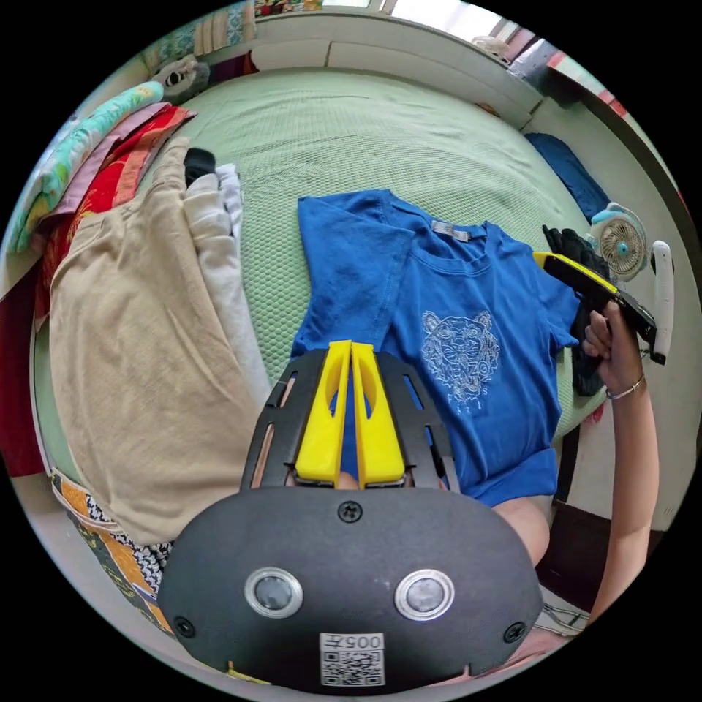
| real distance the spot at pixel 311,478 to the spot at pixel 480,304 | 0.31 m. |
| the spot at pixel 301,458 z-depth | 0.06 m. |
| distance camera to the spot at pixel 480,304 | 0.26 m. |
